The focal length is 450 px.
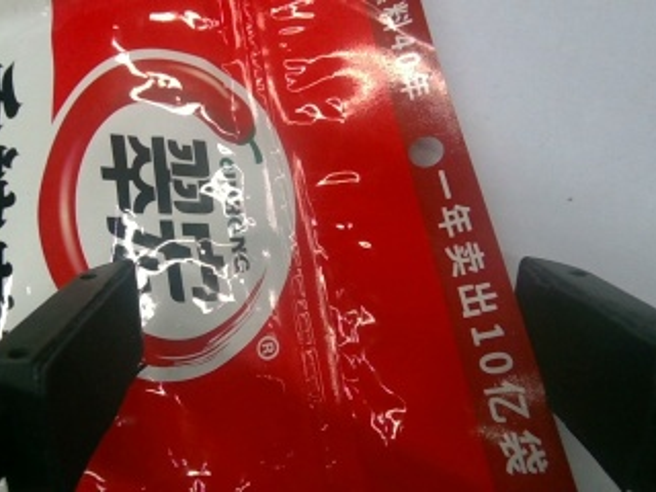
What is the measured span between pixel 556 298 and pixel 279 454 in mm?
67

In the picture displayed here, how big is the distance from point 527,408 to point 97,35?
5.77 inches

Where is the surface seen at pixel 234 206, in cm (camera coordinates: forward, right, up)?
(11.7, -2.5, 1.1)

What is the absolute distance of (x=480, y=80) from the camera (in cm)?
13.6

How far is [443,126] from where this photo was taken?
0.120m

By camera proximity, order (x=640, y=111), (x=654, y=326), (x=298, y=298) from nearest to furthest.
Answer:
(x=654, y=326)
(x=298, y=298)
(x=640, y=111)

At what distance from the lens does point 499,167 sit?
127 millimetres

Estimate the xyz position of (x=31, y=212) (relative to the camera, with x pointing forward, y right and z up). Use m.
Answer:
(0.113, -0.080, 0.009)

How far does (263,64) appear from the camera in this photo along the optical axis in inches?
4.94

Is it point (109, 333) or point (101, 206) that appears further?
point (101, 206)

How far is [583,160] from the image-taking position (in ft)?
0.421

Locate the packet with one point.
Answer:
(281, 206)

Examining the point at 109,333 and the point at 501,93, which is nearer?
the point at 109,333

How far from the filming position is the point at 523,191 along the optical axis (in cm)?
12.5

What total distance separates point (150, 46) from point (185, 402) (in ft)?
0.326

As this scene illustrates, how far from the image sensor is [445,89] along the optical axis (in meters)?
0.122

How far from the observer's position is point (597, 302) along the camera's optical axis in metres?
0.074

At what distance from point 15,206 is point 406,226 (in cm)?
10.5
